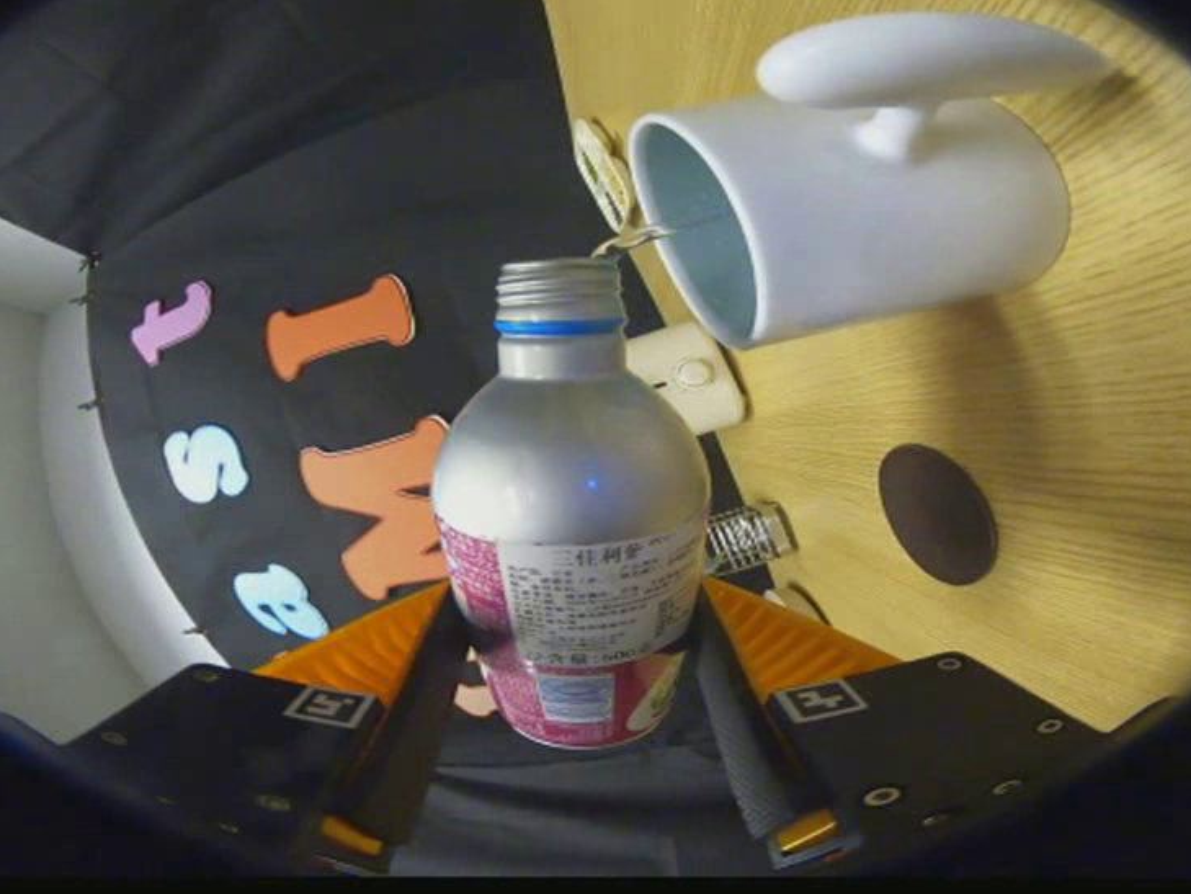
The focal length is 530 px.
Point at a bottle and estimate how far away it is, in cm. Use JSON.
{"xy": [570, 486], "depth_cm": 9.4}
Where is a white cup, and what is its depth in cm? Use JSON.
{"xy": [853, 195], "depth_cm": 7.0}
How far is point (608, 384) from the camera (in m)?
0.103
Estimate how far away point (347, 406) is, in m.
0.748
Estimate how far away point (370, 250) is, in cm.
71.7
